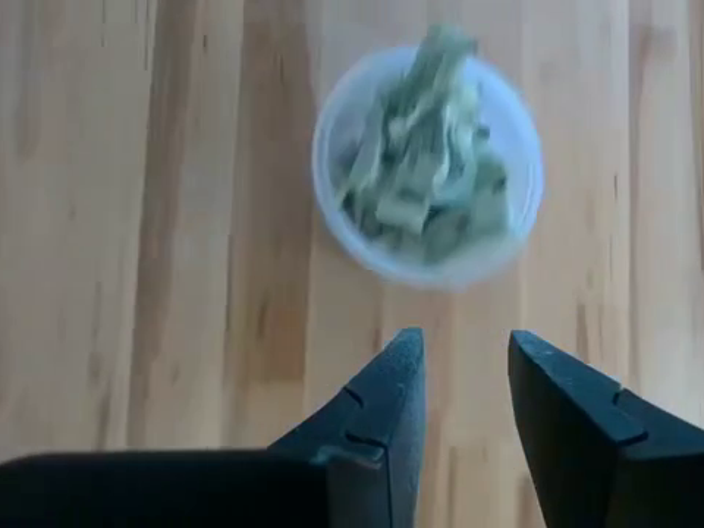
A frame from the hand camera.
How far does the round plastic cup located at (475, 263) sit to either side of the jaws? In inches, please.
Right 0.5 inches

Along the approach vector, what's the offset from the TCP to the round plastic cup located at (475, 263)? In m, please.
0.106 metres

